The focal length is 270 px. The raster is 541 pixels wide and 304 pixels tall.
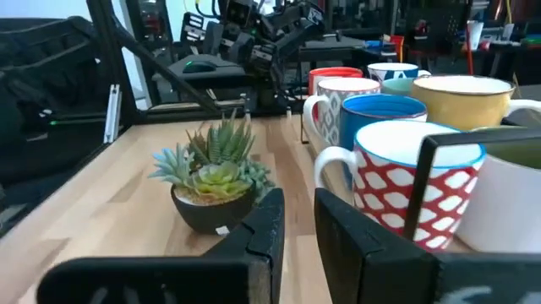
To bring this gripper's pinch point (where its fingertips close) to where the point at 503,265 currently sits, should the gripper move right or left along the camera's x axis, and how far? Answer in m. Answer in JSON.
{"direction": "right", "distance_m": 0.019}

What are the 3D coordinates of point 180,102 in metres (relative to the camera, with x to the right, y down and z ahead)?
(-0.315, -0.170, 0.909)

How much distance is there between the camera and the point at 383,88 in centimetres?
38.9

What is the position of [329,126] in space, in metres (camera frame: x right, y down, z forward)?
(0.074, -0.037, 0.373)

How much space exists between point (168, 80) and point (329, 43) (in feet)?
1.976

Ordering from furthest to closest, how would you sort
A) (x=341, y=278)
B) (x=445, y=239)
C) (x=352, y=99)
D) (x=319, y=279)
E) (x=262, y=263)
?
(x=352, y=99) → (x=319, y=279) → (x=445, y=239) → (x=341, y=278) → (x=262, y=263)

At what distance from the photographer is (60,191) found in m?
0.438

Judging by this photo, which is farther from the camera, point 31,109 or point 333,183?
point 31,109

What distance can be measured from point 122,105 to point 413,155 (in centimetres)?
71.0

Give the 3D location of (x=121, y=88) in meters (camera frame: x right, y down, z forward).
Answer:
(-0.385, -0.164, 0.681)

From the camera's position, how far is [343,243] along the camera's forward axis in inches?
2.85

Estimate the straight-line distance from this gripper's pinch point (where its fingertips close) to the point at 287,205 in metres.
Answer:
0.276

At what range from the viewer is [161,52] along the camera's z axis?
3.286 m

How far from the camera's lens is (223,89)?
1.049m

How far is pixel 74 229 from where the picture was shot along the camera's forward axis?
1.161 ft

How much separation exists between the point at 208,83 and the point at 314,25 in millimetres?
451

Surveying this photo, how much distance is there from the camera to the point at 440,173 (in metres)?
0.163

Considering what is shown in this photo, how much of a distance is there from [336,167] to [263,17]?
1.288 feet

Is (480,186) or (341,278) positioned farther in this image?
(480,186)

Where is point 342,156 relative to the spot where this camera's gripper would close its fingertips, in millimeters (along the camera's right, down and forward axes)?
(41, -16, 101)

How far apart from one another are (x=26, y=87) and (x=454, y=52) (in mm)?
2679

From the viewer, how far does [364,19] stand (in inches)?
127.57

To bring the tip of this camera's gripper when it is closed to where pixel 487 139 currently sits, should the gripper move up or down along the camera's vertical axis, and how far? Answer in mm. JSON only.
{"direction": "up", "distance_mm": 25}

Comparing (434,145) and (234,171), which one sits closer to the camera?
(434,145)

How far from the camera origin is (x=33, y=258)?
1.018 feet

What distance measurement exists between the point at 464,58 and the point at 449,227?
281.4 cm

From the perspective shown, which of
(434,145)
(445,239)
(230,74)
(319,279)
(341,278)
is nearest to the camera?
(341,278)
